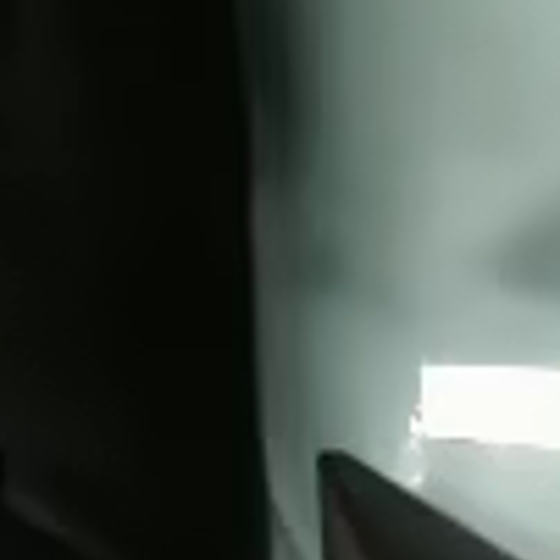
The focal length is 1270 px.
What's the distance between pixel (374, 113) and pixel (230, 413)?
A. 3.5 centimetres
B. 7.4 centimetres
B
Find the distance between pixel (512, 291) and the camera.
A. 17.0 centimetres
B. 33.0 centimetres
C. 8.8 centimetres
D. 64.2 centimetres
A
From the camera's point of view, is pixel (329, 485) or pixel (230, 413) farther away?
A. pixel (230, 413)
B. pixel (329, 485)
A
Pixel (374, 113) — depth?
A. 16.8 centimetres
B. 33.5 centimetres
A
